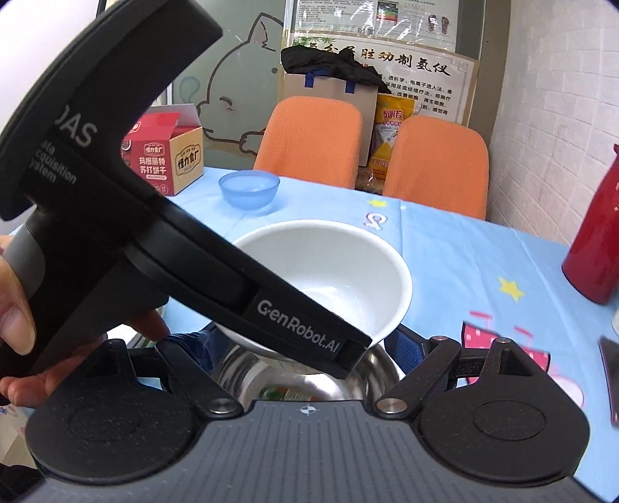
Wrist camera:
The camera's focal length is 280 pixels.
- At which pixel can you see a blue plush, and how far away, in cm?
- not in frame
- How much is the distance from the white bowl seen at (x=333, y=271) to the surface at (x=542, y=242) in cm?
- 60.0 centimeters
